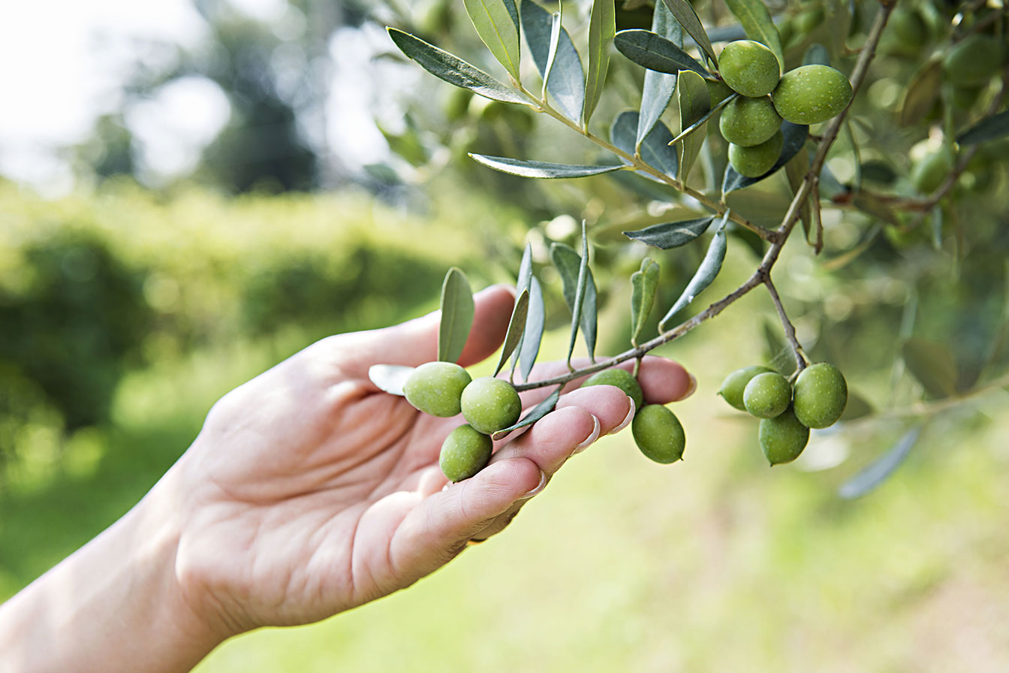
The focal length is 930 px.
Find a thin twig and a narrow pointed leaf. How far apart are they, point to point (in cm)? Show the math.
Thin twig: pixel (787, 327), depth ≈ 28.7 cm
Narrow pointed leaf: pixel (542, 167), depth ≈ 28.4 cm
Offset in the image plane ≈ 9.0 cm
Depth offset = 28.7 - 28.4 = 0.3 cm
Distance = √(offset in the image plane² + depth offset²) = √(9.0² + 0.3²) = 9.0 cm
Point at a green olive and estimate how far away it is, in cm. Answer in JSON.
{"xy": [811, 94], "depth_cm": 26.6}
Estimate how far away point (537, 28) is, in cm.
31.0
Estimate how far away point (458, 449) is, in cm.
32.6
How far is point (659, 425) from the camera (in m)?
0.321
